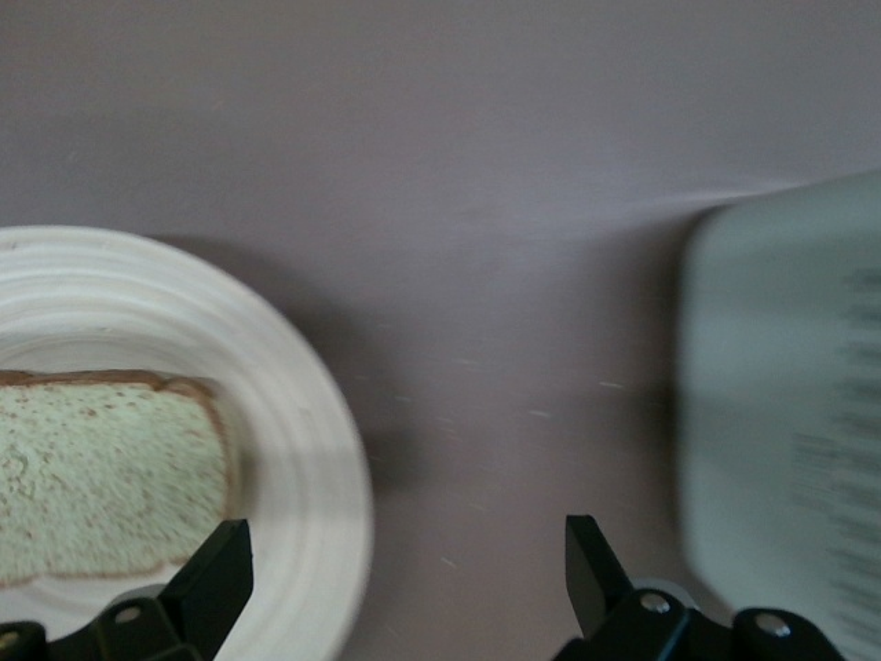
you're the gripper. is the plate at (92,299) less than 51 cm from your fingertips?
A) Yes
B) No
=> A) Yes
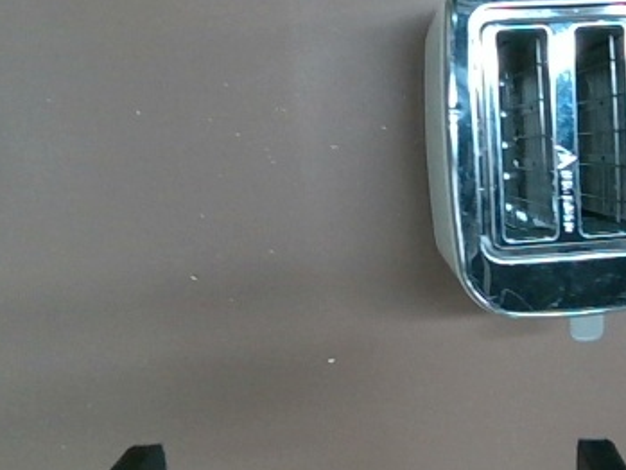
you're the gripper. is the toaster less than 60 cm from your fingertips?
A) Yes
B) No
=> A) Yes
